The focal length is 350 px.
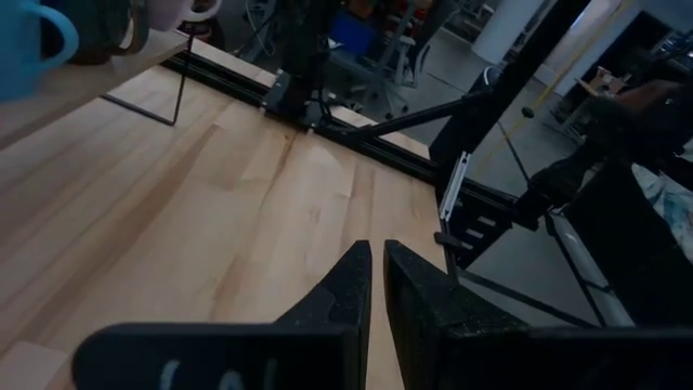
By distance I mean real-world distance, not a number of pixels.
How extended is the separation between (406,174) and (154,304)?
56.8 centimetres

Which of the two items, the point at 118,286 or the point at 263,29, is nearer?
the point at 118,286

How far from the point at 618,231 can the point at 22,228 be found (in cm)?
337.1

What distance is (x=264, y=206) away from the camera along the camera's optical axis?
537 mm

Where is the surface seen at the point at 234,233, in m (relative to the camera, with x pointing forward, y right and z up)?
(0.476, -0.156, -0.047)

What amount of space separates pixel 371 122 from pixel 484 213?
0.353 metres

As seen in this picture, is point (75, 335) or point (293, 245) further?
point (293, 245)

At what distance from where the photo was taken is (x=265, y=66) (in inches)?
105.03

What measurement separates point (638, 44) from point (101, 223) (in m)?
6.287

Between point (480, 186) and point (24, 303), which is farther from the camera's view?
point (480, 186)

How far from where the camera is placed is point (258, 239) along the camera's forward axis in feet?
1.597

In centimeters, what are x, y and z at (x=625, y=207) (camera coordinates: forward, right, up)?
(269.1, 214.6, -6.8)

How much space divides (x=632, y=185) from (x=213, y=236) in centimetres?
326.5

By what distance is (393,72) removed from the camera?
301.1cm

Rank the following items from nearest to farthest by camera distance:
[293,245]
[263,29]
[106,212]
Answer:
1. [106,212]
2. [293,245]
3. [263,29]

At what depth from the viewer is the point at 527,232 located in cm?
278.3

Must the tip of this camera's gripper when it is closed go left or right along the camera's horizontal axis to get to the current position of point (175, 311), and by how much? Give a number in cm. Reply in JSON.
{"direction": "left", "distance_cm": 19.4}

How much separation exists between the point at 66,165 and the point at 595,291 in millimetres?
3066

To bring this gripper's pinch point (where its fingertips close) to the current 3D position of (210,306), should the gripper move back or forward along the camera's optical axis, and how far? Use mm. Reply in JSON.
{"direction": "forward", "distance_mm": 282}

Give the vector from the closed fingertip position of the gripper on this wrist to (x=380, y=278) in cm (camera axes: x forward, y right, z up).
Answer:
(42.1, 3.8, -10.2)

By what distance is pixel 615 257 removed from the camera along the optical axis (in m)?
2.635

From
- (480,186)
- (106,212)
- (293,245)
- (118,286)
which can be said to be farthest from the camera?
(480,186)

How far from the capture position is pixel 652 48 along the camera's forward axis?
4.544 meters

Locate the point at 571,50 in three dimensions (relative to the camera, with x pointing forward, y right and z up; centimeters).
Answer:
(501.6, 321.5, 214.4)

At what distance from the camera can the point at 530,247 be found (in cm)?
260.4

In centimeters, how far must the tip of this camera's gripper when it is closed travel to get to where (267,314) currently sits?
34.2

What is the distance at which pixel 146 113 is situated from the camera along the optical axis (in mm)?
574
